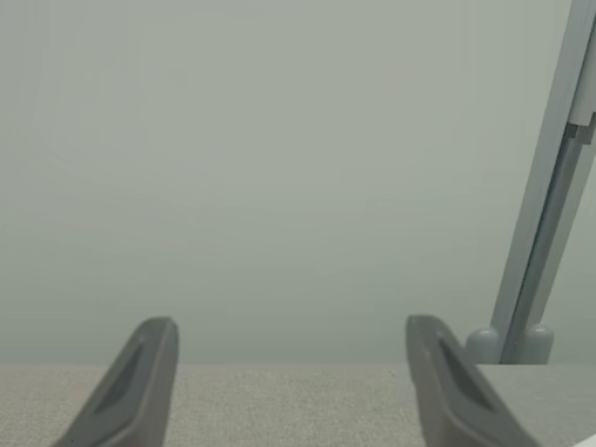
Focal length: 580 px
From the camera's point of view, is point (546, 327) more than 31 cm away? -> yep
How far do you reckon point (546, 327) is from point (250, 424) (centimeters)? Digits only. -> 53.1
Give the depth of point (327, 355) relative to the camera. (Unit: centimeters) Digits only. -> 68.0
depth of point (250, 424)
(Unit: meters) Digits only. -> 0.316
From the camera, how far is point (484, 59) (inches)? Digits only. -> 23.3
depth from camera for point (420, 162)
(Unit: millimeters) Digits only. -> 620
